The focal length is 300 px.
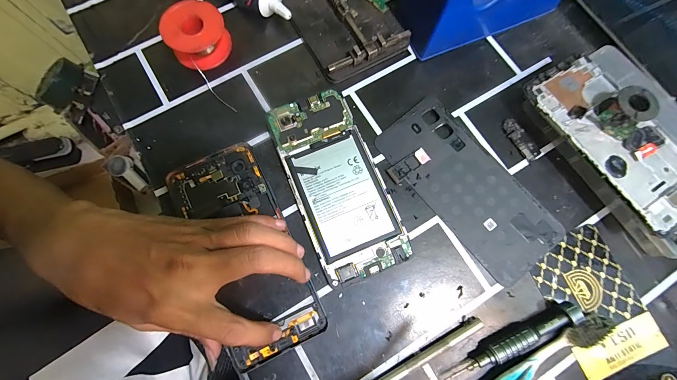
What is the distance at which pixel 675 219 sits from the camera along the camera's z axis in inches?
8.86

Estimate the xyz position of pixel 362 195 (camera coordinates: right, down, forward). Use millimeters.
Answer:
(20, 5, 248)

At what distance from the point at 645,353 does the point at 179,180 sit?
0.392 metres

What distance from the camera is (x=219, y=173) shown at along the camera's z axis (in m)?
0.254

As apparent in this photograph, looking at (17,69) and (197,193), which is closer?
(197,193)

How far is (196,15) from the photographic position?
0.867 feet

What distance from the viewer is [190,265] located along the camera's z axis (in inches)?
7.34

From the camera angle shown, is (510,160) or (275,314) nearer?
(275,314)

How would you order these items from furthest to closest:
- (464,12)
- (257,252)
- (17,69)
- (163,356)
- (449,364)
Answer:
(17,69), (163,356), (464,12), (449,364), (257,252)

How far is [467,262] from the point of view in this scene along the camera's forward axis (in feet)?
0.806

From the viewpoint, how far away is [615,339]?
23.3cm

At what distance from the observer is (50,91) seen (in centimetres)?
91.7

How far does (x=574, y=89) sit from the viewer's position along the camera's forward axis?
25.7cm

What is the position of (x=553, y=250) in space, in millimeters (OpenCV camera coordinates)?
(178, 50, 248)

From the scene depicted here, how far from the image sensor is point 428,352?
0.737ft

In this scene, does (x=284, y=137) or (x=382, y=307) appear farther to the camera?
(x=284, y=137)

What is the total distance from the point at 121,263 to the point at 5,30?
1137 millimetres

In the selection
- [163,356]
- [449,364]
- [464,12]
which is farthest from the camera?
[163,356]

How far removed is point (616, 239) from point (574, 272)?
1.94 inches

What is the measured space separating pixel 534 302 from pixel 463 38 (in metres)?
0.243

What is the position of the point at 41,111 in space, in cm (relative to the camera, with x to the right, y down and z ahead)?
(-96.5, -25.5, 97.3)

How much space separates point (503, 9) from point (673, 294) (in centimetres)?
27.7

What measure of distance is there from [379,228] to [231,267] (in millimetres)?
115
